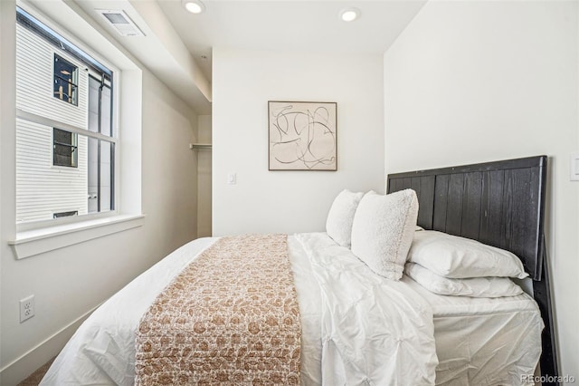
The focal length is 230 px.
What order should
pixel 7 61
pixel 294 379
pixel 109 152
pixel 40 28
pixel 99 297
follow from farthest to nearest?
pixel 109 152
pixel 99 297
pixel 40 28
pixel 7 61
pixel 294 379

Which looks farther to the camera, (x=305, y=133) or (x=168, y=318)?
(x=305, y=133)

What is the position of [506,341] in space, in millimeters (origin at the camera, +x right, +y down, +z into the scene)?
(907, 619, 968)

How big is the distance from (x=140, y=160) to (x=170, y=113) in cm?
96

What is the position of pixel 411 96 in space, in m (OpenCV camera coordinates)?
(1.08, -0.86, 2.05)

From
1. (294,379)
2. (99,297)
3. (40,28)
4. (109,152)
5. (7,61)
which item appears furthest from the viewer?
(109,152)

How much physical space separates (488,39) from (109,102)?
2998mm

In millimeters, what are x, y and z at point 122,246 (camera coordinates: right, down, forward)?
(-1518, 490, 2104)

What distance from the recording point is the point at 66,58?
1725 mm

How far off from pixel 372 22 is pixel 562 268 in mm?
2179

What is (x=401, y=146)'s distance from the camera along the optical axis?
7.41ft

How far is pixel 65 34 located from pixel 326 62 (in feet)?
7.28

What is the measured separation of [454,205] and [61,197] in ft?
8.92

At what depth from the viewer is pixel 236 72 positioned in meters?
2.48

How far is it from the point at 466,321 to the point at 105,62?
315 centimetres

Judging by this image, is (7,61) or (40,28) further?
(40,28)

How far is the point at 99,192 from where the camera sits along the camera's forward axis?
208cm

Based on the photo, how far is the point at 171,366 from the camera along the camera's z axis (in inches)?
31.0

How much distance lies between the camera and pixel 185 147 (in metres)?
3.53

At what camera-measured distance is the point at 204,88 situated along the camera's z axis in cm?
311

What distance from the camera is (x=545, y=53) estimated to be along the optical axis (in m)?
1.02

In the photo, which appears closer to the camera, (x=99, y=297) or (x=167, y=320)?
(x=167, y=320)

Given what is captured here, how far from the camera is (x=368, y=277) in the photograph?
1136mm
